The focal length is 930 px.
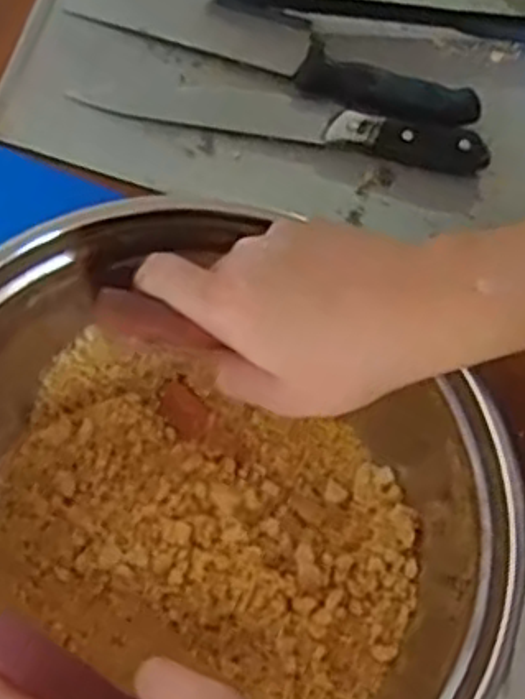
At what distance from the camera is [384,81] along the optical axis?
648 millimetres

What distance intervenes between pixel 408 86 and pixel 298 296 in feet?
1.087

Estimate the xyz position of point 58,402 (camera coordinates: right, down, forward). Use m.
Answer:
(-0.123, 0.031, 0.558)

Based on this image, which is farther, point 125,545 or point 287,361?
point 125,545

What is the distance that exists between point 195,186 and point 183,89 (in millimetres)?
75

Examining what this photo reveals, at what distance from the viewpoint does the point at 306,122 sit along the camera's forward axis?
25.58 inches

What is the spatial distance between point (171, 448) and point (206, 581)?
0.084 m

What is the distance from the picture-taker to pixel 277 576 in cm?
52.0

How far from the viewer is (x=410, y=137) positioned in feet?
2.107

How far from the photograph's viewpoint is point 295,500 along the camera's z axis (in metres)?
0.557

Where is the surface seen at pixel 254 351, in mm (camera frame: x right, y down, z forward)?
(-4, 1, 389)

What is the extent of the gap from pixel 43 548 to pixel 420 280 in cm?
30.0

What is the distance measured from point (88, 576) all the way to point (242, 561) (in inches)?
3.51

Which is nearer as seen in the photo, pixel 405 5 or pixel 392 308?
pixel 392 308

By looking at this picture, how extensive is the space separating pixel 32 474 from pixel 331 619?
0.633ft

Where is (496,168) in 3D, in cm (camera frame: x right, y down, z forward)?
(16.3, -12.7, 65.5)

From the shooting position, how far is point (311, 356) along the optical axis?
378mm

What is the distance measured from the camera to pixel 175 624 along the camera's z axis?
0.522 metres

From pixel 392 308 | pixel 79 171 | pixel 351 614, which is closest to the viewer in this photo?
pixel 392 308

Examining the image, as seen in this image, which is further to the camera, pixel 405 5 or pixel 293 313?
pixel 405 5

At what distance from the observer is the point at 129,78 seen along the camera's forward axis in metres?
0.655

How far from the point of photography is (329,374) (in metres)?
0.379

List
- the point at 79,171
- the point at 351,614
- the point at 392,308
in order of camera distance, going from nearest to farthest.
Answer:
the point at 392,308, the point at 351,614, the point at 79,171
